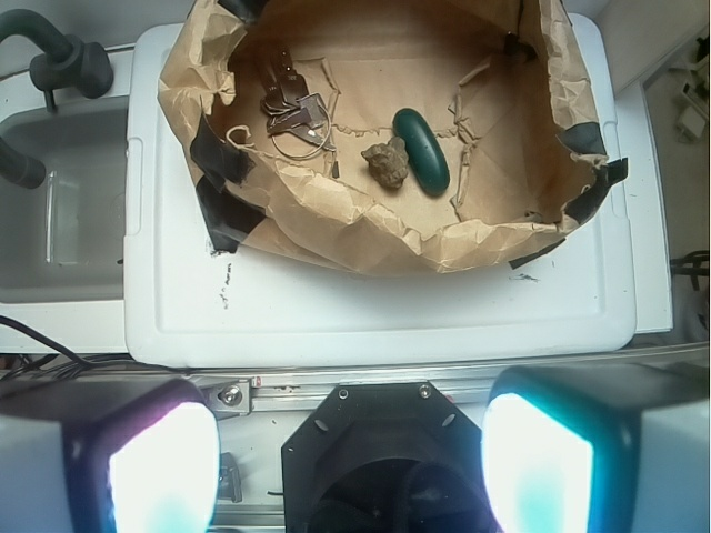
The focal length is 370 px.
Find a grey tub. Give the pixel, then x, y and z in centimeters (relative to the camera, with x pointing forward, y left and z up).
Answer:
(61, 217), at (30.4, 24.0, 4.8)

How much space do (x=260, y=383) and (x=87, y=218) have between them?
20.4 cm

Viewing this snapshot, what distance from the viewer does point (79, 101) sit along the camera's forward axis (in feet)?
1.015

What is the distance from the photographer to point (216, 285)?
28.8 centimetres

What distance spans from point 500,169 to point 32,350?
41.6 cm

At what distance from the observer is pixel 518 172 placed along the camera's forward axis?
0.282 m

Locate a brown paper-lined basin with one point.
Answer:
[367,238]

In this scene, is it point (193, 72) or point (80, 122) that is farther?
point (80, 122)

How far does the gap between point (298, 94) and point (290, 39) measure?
4.4 centimetres

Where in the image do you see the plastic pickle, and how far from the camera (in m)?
(421, 150), 0.272 m

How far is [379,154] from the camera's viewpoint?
0.270 m

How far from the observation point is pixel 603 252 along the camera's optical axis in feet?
0.951

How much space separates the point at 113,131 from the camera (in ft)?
1.010

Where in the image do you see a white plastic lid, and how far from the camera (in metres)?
(378,312), 0.286 metres

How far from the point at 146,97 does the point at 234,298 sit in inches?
7.51

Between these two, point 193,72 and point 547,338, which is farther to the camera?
point 547,338

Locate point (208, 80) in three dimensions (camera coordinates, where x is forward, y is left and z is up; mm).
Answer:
(195, 71, 105)

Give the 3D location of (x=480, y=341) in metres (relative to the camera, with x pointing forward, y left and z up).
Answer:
(0.283, -0.111, -0.054)

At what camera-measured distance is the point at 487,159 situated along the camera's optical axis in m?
0.288

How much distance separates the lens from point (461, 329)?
0.932ft

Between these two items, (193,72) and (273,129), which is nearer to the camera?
(193,72)
